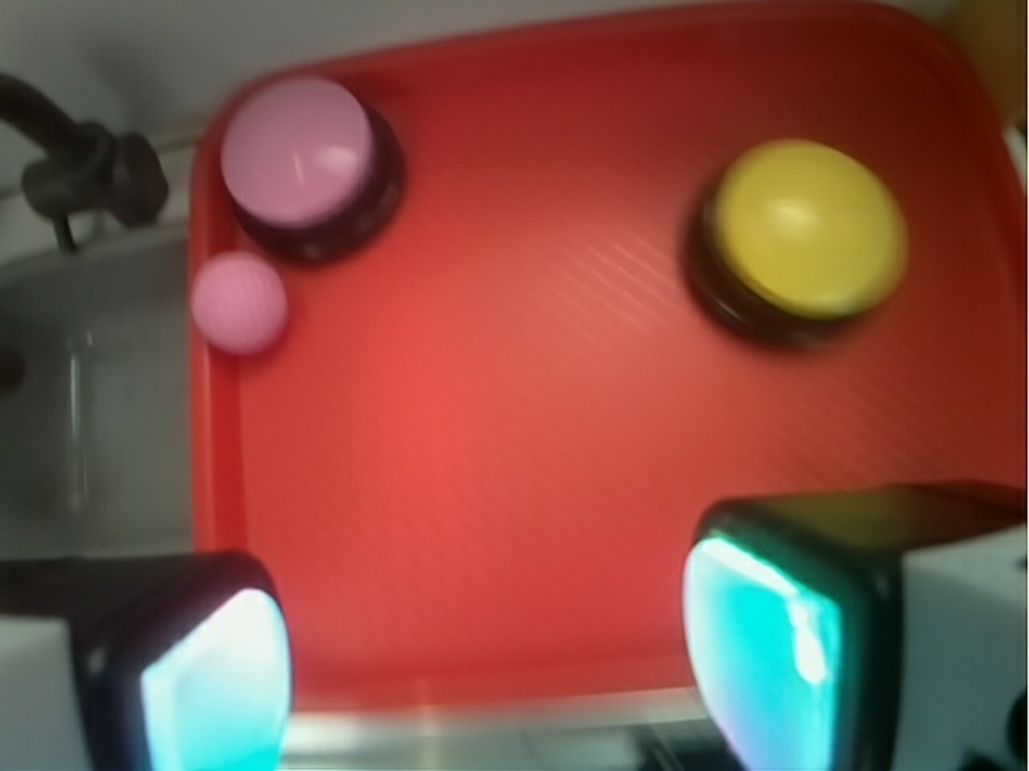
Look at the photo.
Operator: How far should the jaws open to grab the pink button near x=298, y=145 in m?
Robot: 0.069 m
